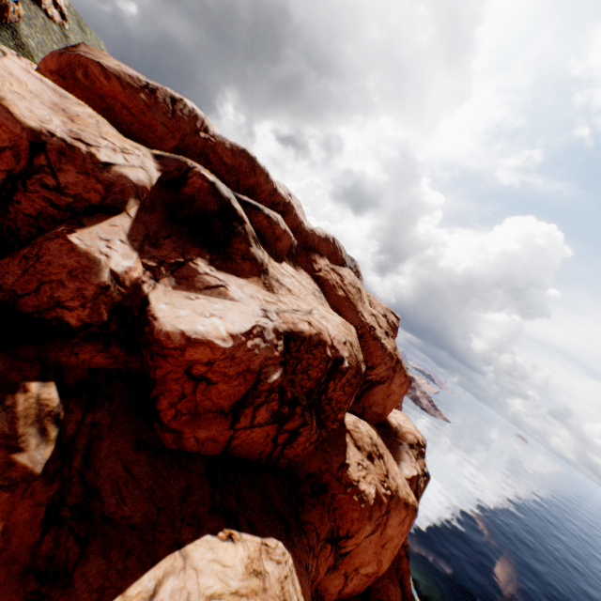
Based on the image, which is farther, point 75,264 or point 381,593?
point 381,593

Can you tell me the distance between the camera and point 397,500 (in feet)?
84.4

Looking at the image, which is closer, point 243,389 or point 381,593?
point 243,389

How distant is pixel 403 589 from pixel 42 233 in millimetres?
45533

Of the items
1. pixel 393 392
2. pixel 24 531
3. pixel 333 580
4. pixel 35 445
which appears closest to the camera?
pixel 24 531

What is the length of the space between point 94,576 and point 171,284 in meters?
12.0

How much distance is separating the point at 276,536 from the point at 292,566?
1.42 m

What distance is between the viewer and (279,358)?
16.9 meters

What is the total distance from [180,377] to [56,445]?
476 cm

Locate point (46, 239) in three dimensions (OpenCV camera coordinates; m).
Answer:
(-11.21, -2.67, 13.26)

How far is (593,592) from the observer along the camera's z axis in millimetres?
70750

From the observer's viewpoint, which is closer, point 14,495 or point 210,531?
point 14,495

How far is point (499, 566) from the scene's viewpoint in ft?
183

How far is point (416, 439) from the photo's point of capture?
40.3 m

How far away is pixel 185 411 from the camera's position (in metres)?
14.4

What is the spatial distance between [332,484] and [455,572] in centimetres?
4526

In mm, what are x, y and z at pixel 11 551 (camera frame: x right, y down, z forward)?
(-8618, 7497, 8969)

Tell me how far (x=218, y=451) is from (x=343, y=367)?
8862 millimetres

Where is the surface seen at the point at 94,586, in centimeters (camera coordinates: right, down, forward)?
(-628, 871, 916)

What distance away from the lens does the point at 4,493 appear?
31.1 feet

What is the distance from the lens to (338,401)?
67.7 feet

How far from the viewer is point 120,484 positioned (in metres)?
11.6

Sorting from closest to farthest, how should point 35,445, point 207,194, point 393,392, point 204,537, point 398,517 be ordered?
1. point 35,445
2. point 204,537
3. point 207,194
4. point 398,517
5. point 393,392
